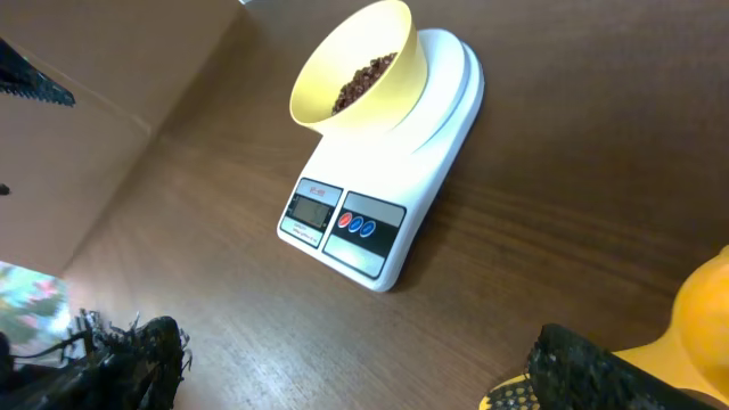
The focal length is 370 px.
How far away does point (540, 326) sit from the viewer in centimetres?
19.4

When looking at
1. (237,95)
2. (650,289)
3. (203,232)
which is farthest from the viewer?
(237,95)

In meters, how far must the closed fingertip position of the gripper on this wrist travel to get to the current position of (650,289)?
0.158

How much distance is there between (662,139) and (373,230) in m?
0.182

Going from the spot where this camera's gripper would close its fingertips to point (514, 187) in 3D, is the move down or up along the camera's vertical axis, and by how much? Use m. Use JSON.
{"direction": "up", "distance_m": 0.046}

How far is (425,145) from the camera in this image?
10.84 inches

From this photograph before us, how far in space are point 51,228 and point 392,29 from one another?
90.9 cm

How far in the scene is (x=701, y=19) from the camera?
8.66 inches

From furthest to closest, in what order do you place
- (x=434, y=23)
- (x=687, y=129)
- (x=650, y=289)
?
(x=434, y=23)
(x=687, y=129)
(x=650, y=289)

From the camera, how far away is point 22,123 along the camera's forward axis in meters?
0.763

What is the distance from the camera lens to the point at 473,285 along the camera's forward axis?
0.228 metres

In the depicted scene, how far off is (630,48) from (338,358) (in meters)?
0.287

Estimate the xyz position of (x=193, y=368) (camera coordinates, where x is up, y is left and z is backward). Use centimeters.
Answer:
(-16.4, 16.8, -36.6)

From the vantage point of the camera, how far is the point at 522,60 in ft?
0.954

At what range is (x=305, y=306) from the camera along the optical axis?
12.14 inches

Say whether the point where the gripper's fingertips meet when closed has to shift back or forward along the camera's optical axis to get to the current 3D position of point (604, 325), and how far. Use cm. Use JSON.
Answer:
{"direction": "forward", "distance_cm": 8.3}

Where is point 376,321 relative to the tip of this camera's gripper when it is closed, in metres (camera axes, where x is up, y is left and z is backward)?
(-0.047, -0.011, -0.164)

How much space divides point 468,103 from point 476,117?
0.072 ft

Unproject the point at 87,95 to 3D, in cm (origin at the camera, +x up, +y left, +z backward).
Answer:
(24.4, 61.2, -81.7)

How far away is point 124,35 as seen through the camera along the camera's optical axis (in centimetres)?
84.1

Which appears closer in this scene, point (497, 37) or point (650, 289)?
point (650, 289)

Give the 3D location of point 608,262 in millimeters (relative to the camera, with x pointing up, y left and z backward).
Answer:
(-30, -127, -189)

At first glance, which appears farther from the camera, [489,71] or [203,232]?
[203,232]

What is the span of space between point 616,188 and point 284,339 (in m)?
0.260

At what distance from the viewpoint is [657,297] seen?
0.170 m

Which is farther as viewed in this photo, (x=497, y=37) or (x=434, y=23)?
(x=434, y=23)

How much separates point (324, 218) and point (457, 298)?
0.137 meters
